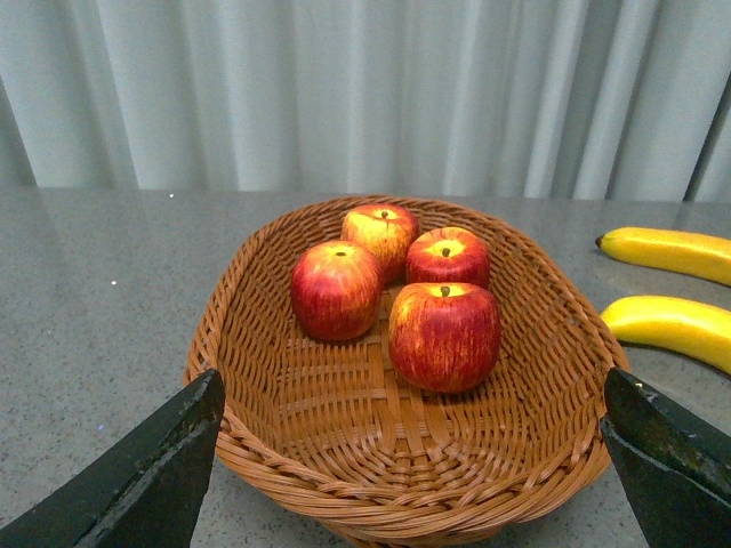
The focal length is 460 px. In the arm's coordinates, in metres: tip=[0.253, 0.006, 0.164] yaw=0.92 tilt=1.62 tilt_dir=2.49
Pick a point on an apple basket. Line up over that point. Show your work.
Apple basket: pixel (378, 502)
Where the gripper would land: below the picture
Gap right in the picture ≈ -0.002 m
Gap up in the picture ≈ 0.030 m
Picture right, in the arm's axes = (cos(yaw), sin(yaw)) = (cos(0.92), sin(0.92)) = (0.606, 0.796)
Picture up, in the arm's axes = (-sin(yaw), cos(yaw)) = (-0.796, 0.606)
Move = gap right · picture right + gap up · picture up = -0.002 · (0.606, 0.796) + 0.030 · (-0.796, 0.606) = (-0.025, 0.017) m
Goal = tip + move = (0.253, 0.006) + (-0.025, 0.017) = (0.228, 0.023) m
Distance to move = √((-0.025)² + 0.017²) = 0.030 m
Lined up before the move (within 0.02 m)? 0.030 ≥ 0.02, so no
